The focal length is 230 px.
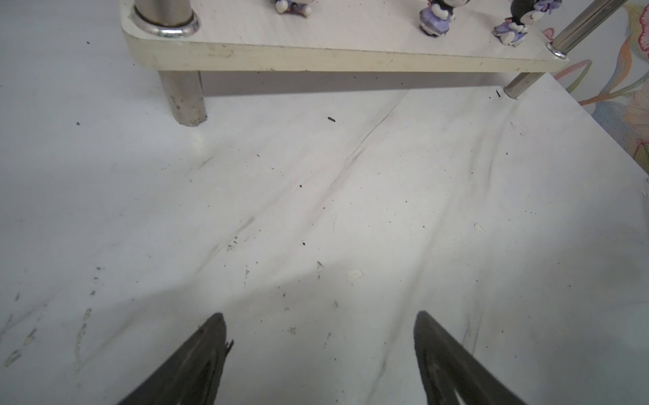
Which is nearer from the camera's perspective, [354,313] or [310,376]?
[310,376]

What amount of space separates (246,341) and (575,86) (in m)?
0.761

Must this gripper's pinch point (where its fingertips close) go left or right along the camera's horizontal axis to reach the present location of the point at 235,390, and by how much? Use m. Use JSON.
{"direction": "left", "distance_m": 0.042}

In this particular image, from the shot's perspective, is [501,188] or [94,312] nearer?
[94,312]

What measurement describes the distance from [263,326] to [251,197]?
0.077m

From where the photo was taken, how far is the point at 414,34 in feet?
0.665

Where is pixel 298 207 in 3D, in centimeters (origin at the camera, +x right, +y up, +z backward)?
(-1.7, -0.7, -16.8)

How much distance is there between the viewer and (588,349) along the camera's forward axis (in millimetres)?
187

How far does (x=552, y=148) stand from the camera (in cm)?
32.6

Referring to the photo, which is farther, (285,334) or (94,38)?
(94,38)

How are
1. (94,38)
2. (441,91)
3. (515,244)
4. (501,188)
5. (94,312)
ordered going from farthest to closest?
1. (441,91)
2. (501,188)
3. (515,244)
4. (94,38)
5. (94,312)

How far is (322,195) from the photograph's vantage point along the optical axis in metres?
0.178

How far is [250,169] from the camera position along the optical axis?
17.0cm

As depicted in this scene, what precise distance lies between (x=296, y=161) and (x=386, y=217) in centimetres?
8.5

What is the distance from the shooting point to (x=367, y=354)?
0.452 ft

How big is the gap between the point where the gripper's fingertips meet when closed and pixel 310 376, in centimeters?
5.1

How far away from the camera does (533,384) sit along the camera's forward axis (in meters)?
0.159

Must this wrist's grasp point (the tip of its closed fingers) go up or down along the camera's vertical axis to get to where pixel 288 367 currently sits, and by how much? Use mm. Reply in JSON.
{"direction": "down", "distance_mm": 36}

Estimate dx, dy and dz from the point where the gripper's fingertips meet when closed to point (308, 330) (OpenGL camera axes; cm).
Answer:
(-0.7, -2.3, -4.0)

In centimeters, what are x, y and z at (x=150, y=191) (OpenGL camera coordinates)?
(-10.7, 0.3, -14.2)

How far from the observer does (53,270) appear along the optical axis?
113 mm

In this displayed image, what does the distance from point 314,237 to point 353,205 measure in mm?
42

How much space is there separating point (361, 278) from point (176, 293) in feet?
0.366

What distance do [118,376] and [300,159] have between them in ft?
0.507

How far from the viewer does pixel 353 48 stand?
0.162 metres

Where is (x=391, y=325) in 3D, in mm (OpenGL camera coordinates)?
(46, -79, -150)

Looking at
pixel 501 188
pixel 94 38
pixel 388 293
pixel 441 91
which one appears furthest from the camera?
pixel 441 91
